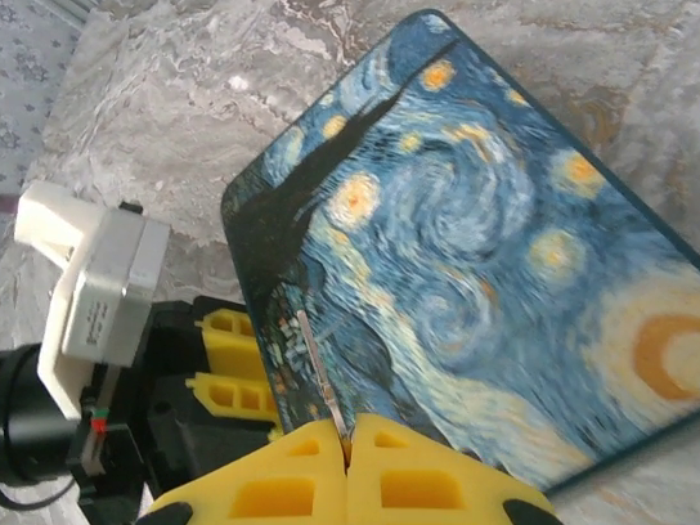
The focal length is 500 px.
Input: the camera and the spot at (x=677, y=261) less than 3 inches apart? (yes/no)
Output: no
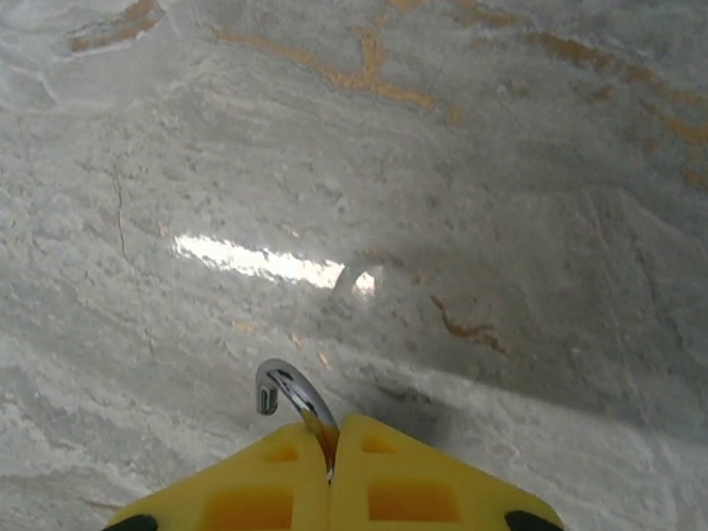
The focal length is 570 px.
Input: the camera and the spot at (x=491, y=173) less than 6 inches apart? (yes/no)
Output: yes
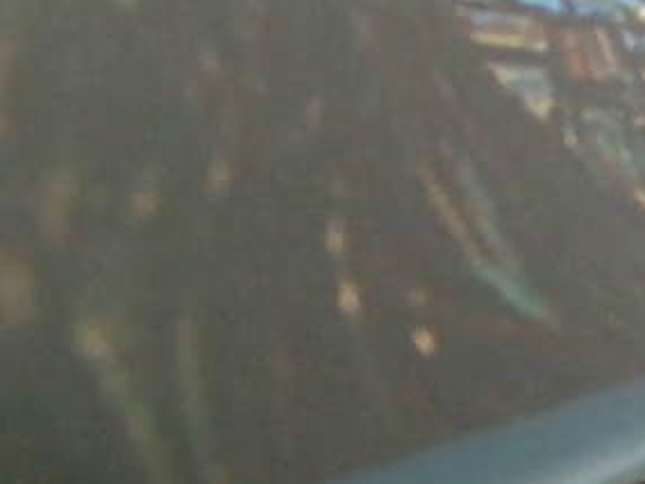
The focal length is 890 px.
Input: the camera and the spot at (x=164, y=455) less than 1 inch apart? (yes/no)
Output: no
